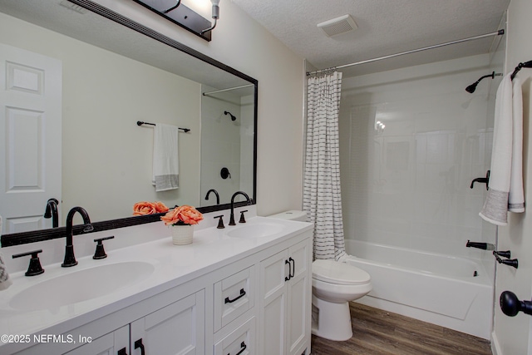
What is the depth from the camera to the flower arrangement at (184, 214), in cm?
123.4
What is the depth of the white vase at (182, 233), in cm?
124.8
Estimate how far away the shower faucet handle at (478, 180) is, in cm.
202.9
